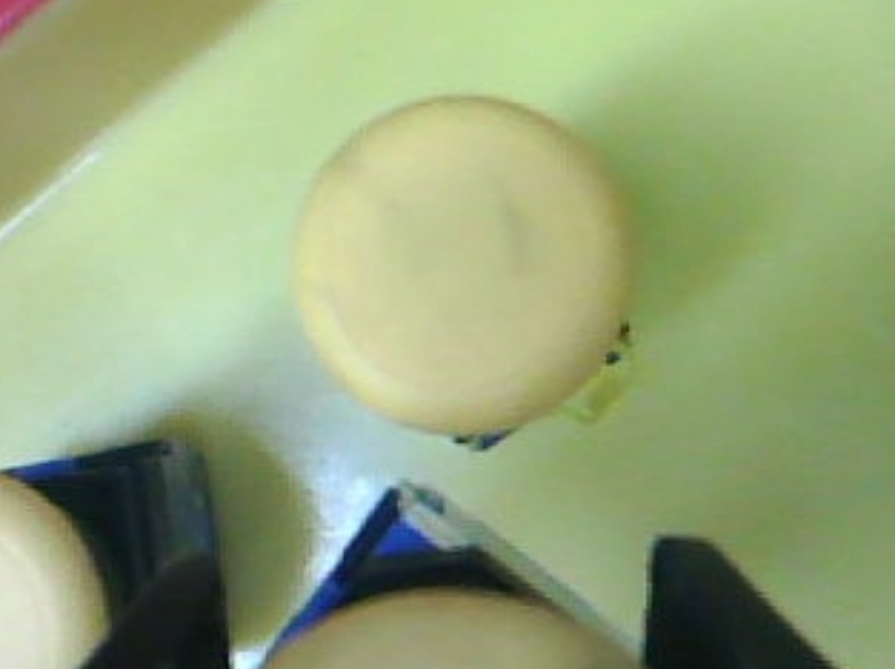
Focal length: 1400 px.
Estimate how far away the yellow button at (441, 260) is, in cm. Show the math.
Physical size ≈ 3.7 cm
Edges: (298, 232), (626, 298)
Apparent size = √((626 - 298)² + (298 - 232)²) = 335 px
Depth = focal length · physical size / apparent size = 1400 · 3.7 / 335 = 15.5 cm
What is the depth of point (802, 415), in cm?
22.0
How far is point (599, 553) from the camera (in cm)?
22.0
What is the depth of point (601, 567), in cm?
22.0
